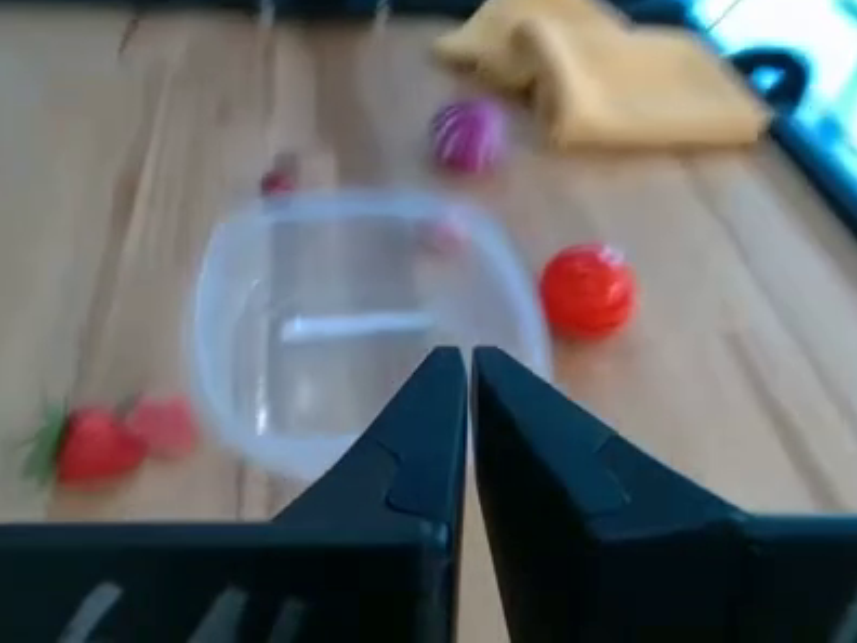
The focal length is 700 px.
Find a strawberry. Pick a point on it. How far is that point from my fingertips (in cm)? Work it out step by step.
Where the fingertips would meet: pixel (474, 376), depth ≈ 10.9 cm
Strawberry: pixel (161, 423), depth ≈ 32.8 cm
Ahead = object depth - fingertip depth = 32.8 - 10.9 = 21.9 cm
Right of the fingertips ≈ -12.5 cm
Down from the fingertips ≈ 6.0 cm
Distance = √(ahead² + right² + down²) = √(21.9² + (-12.5)² + 6.0²) = 25.9 cm
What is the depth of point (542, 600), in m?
0.069
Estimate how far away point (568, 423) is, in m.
0.078
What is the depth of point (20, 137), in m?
0.493
